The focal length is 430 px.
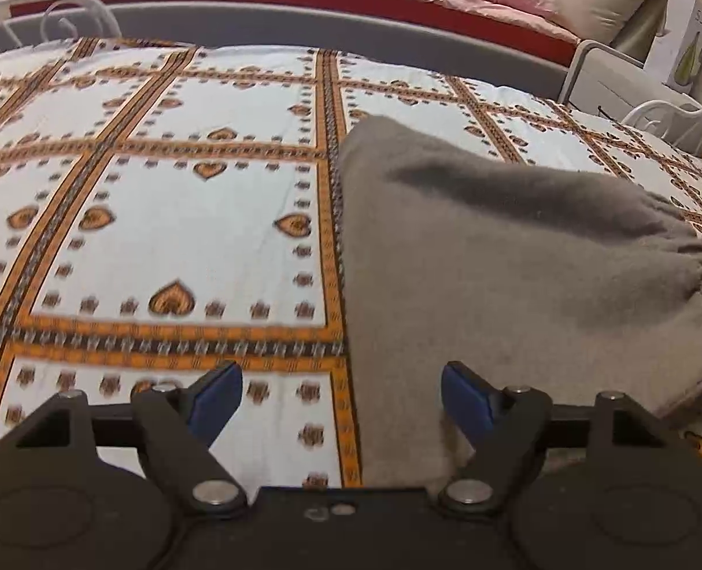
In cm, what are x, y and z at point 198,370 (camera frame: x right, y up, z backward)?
(-7.4, -4.2, -19.9)

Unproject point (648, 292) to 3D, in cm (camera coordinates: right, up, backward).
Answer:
(19.0, -0.7, -22.7)

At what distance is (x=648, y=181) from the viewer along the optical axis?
20.08 inches

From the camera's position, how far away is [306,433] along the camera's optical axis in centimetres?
18.7

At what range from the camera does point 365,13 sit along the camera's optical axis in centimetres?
101.7

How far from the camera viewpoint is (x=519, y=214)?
0.266m

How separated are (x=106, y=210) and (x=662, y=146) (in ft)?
3.123

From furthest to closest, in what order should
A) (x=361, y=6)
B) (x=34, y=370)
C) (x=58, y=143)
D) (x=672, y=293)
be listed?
(x=361, y=6) → (x=58, y=143) → (x=672, y=293) → (x=34, y=370)

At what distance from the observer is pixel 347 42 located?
102.2 cm

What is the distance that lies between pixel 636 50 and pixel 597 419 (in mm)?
1584

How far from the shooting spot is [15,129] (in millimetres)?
322

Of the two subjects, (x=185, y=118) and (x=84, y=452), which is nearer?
(x=84, y=452)

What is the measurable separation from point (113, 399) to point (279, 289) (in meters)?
0.111

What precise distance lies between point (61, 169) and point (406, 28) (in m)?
1.024

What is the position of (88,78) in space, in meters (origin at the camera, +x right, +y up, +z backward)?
(-0.326, 0.252, -0.415)

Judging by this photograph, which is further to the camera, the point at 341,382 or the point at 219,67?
the point at 219,67

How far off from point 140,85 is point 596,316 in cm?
49.3

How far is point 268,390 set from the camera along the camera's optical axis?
199mm

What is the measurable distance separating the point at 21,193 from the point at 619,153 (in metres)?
0.750

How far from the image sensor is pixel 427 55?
3.506 ft

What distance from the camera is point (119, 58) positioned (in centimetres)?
47.0

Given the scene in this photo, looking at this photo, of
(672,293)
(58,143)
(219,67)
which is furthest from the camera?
(219,67)

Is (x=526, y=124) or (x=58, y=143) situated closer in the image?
(x=58, y=143)
